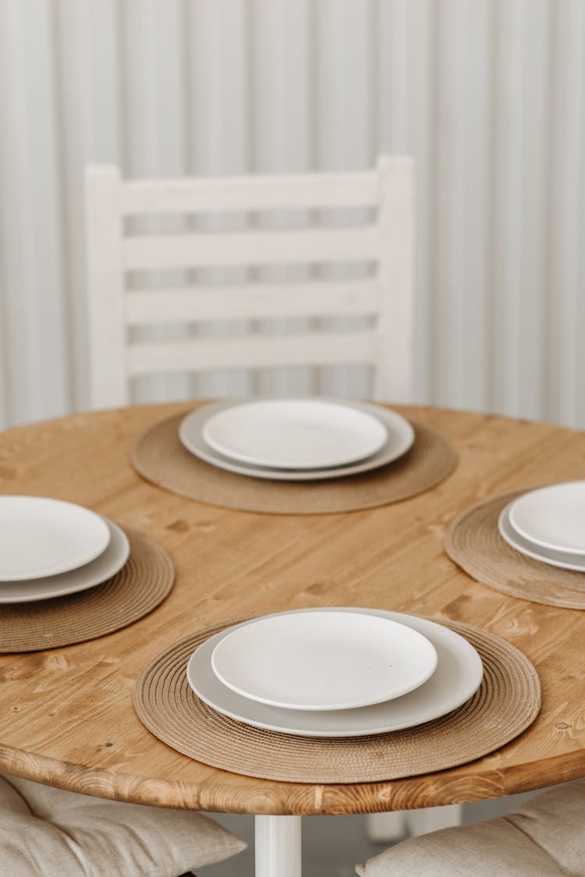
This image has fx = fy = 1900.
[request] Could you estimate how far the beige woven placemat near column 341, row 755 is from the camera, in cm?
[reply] roughly 157.9 cm
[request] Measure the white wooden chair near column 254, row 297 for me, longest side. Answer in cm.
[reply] roughly 105.8 cm
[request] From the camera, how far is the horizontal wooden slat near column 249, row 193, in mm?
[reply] roughly 2693 mm
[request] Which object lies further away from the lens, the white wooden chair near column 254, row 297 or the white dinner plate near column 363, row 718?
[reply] the white wooden chair
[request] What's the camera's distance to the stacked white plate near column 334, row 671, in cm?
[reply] roughly 168.1 cm
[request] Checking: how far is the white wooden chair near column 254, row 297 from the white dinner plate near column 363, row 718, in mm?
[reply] roughly 1220 mm
